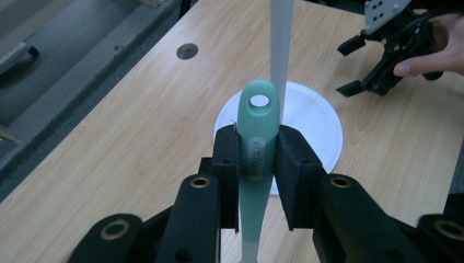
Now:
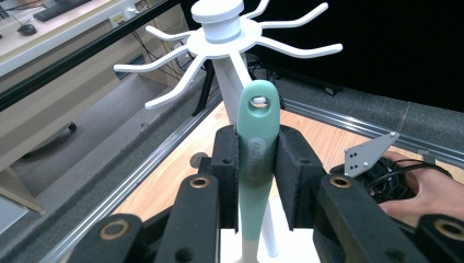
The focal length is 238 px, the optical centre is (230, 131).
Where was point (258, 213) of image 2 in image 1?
moved
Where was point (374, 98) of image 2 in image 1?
hidden
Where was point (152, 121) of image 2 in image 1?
[127, 42]
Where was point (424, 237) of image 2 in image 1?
on the gripper
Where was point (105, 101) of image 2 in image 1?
[68, 22]
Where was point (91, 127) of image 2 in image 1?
[56, 52]
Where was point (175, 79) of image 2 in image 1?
out of view
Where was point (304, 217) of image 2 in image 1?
on the gripper
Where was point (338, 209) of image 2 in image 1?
on the gripper
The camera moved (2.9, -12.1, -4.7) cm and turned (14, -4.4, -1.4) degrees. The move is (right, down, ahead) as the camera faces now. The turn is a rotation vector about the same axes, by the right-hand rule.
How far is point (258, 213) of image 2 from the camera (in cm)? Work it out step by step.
Same point in image 1: it moved, so can't triangulate
Depth by eye ≈ 14.7 cm
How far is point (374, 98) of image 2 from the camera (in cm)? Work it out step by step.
Same point in image 1: hidden, so can't triangulate
Depth by eye ≈ 150.1 cm
